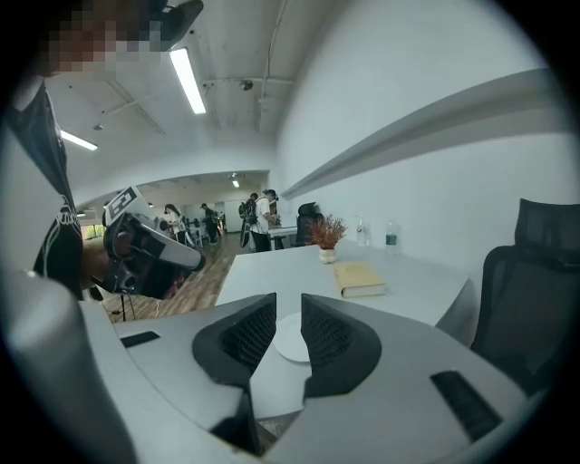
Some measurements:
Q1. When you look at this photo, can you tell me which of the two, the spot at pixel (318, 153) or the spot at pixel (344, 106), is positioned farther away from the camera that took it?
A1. the spot at pixel (318, 153)

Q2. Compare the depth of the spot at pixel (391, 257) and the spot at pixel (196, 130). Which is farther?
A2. the spot at pixel (196, 130)

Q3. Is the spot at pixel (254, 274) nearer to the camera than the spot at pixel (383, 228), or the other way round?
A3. the spot at pixel (254, 274)

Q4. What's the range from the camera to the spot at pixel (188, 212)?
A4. approximately 153.9 in

